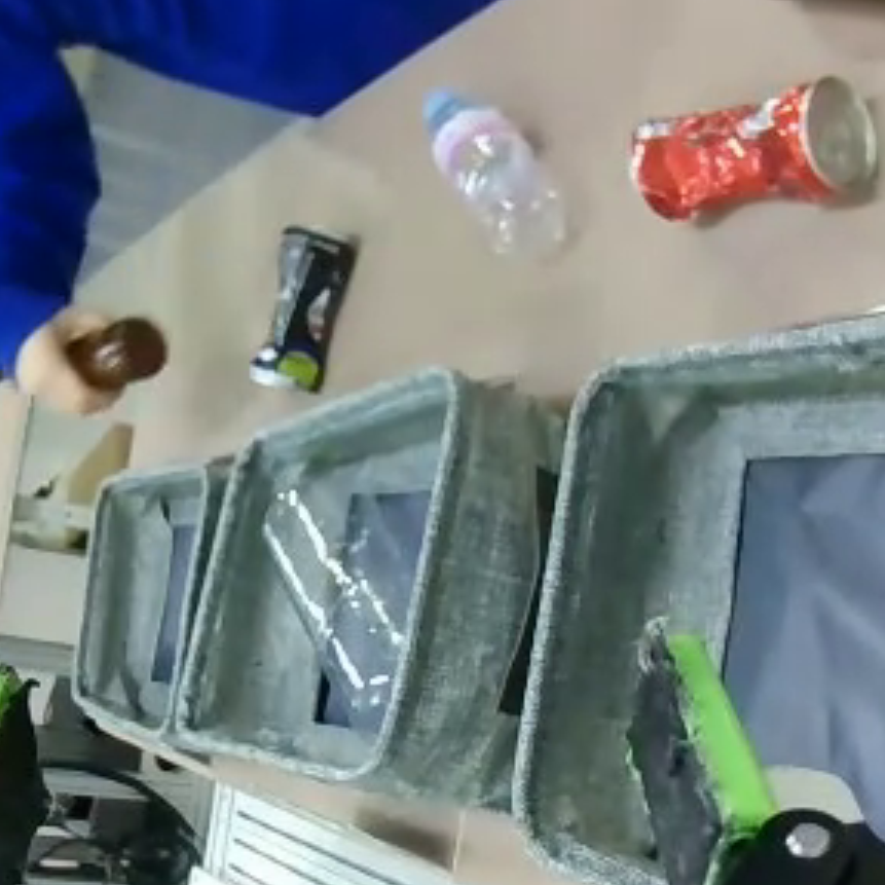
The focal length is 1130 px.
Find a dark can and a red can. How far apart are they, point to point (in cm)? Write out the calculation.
Dark can: at (316, 263), depth ≈ 87.8 cm
Red can: at (803, 146), depth ≈ 44.3 cm
Offset in the image plane ≈ 20.4 cm
Depth offset = 87.8 − 44.3 = 43.5 cm
Distance = √(offset in the image plane² + depth offset²) = √(20.4² + 43.5²) = 48.0 cm
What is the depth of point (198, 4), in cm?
88.5
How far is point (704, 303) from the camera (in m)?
0.546
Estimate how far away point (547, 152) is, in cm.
68.9
